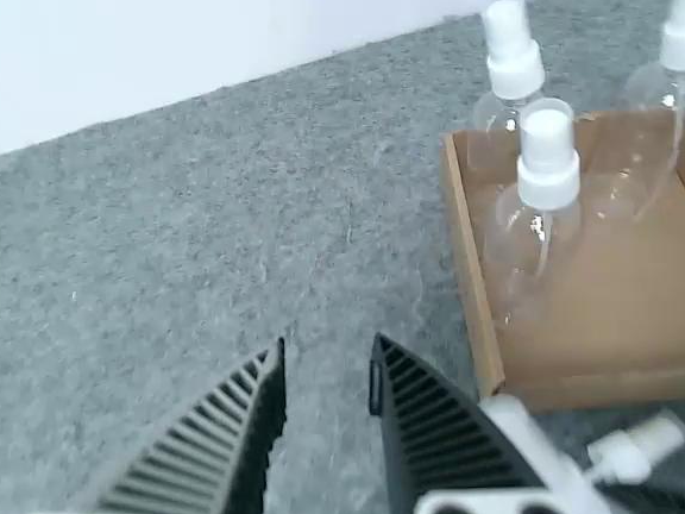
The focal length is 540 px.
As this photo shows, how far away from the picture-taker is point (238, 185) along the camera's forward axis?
356 millimetres

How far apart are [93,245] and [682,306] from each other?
0.346 metres

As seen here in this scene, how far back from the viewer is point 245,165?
1.193 feet

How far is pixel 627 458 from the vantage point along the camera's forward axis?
23.0cm

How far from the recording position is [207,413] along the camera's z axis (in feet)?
0.323

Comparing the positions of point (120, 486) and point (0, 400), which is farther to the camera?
point (0, 400)

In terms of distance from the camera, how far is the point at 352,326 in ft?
0.958

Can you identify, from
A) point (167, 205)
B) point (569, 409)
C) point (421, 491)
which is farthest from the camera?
point (167, 205)

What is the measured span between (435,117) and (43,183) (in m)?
0.279

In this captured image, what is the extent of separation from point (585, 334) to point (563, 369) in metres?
0.023

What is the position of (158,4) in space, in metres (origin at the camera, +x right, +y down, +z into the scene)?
(-0.132, -0.181, 0.390)

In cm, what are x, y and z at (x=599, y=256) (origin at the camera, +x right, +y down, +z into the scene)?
(14.4, 0.0, 30.0)

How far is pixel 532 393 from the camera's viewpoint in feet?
0.791

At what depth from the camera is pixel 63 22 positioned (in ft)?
1.266

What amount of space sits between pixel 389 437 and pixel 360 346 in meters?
0.189

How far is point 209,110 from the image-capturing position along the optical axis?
39.8 centimetres

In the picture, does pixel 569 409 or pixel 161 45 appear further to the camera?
pixel 161 45

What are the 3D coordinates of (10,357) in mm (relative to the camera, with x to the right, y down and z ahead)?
(-197, 60, 319)

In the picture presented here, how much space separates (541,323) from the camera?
287mm

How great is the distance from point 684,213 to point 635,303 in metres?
0.066

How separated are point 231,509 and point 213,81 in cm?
40.4

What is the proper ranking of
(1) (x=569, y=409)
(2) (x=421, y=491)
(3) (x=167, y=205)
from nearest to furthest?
1. (2) (x=421, y=491)
2. (1) (x=569, y=409)
3. (3) (x=167, y=205)
